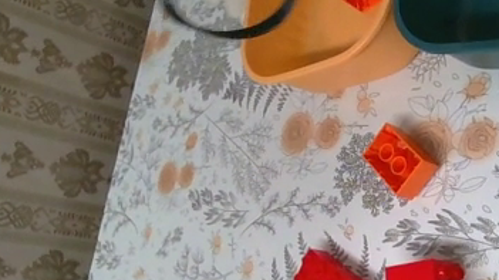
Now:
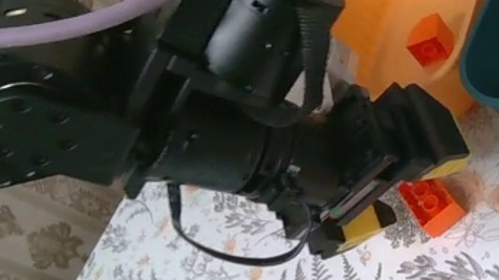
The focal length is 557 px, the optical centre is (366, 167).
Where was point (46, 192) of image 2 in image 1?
[25, 225]
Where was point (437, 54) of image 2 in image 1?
out of view
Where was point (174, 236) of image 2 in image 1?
[161, 243]
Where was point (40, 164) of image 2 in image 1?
moved
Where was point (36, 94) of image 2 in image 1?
moved
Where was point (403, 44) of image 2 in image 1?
out of view
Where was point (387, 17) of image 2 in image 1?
out of view
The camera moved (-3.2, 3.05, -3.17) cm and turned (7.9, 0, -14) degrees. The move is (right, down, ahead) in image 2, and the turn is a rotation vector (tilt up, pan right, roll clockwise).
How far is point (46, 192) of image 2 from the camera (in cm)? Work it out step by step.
In image 1: (25, 225)
Lens distortion: small
With the camera's turn undone = (25, 225) rotated by (-7.9, 0, 14) degrees = (7, 217)
Parallax in x = 7 − 46 = -39 px
Pixels from centre = 7 − 366 = -359 px
Depth = (focal length × move right − pixels from centre × move ahead) ÷ parallax = (557 × (-3.2) − (-359) × (-3.17)) ÷ (-39) = (-1782.4 − 1138.03) ÷ (-39) = -2920.43 ÷ (-39) = 74.9 cm
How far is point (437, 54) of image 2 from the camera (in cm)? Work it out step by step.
In image 1: out of view, so can't triangulate
Depth by eye ≈ 50.7 cm
